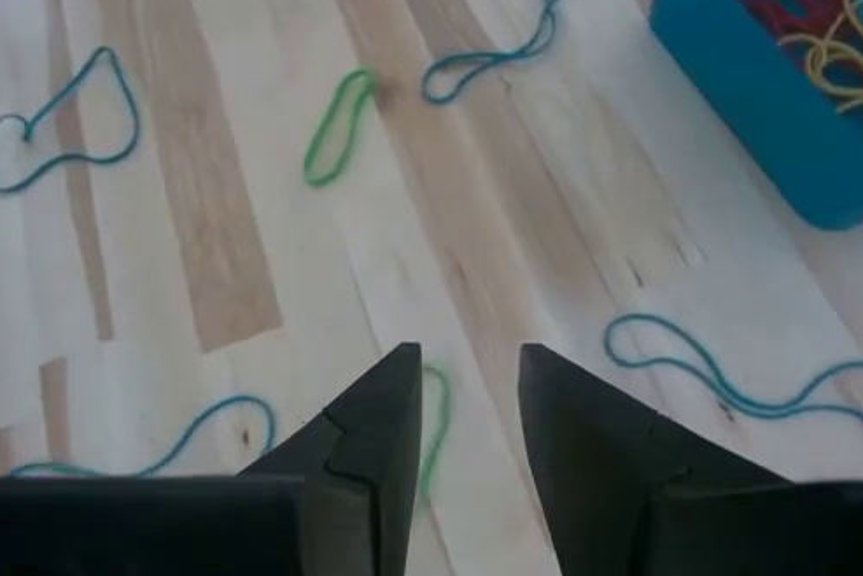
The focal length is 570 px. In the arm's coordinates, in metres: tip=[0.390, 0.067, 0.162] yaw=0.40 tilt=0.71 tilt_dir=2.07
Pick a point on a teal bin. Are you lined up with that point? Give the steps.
Teal bin: pixel (842, 184)
Going straight down, the gripper lands at: (471, 430)
Error right in the picture ≈ 0.173 m
Error up in the picture ≈ 0.105 m
Picture right, in the arm's axes = (cos(yaw), sin(yaw)) = (cos(0.40), sin(0.40)) = (0.921, 0.389)
Picture up, in the arm's axes = (-sin(yaw), cos(yaw)) = (-0.389, 0.921)
Move = error right × picture right + error up × picture up = 0.173 × (0.921, 0.389) + 0.105 × (-0.389, 0.921) = (0.118, 0.164) m
Goal = tip + move = (0.390, 0.067) + (0.118, 0.164) = (0.508, 0.231) m
Distance to move = √(0.118² + 0.164²) = 0.202 m
Lined up (within 0.02 m)? 0.202 ≥ 0.02, so no
